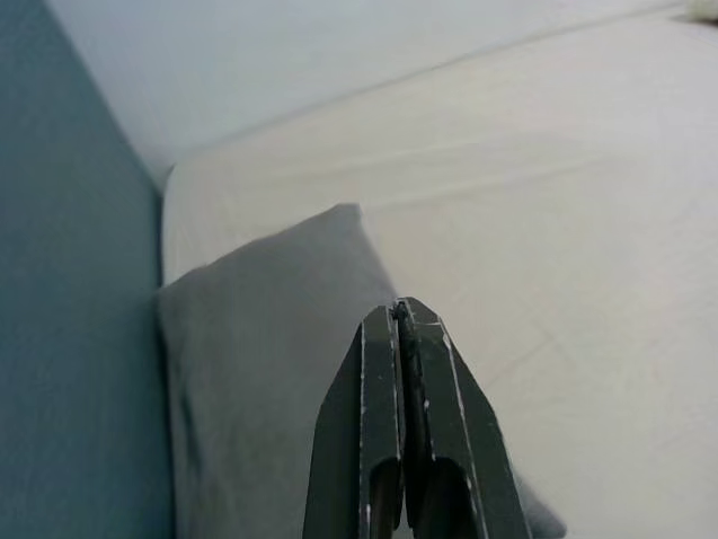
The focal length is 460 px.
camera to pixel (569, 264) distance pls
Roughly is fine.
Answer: ~52 cm
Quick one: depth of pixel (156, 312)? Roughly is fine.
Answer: ~53 cm
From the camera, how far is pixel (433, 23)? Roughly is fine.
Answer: ~80 cm
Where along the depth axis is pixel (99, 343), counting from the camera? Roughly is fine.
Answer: ~40 cm
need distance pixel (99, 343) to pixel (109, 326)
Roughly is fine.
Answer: ~3 cm
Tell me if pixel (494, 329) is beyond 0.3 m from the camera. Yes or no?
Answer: Yes
